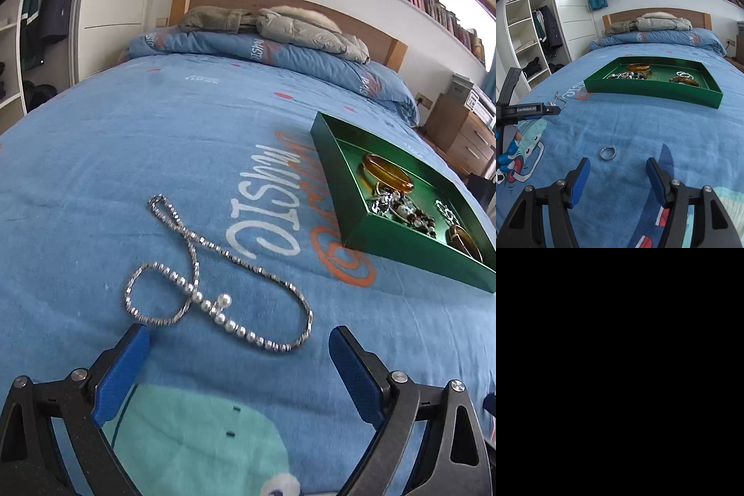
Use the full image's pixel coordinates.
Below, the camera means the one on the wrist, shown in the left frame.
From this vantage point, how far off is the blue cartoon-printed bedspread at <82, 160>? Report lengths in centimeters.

Depth: 17.6 centimeters.

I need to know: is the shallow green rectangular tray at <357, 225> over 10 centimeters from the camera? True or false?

true

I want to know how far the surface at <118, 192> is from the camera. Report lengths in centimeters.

Approximately 15.4 centimeters.

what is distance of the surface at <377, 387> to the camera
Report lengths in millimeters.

That's 62 millimeters.

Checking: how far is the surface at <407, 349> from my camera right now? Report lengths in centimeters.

Around 12.0 centimeters.

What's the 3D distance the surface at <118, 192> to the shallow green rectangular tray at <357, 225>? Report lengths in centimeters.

Around 17.3 centimeters.

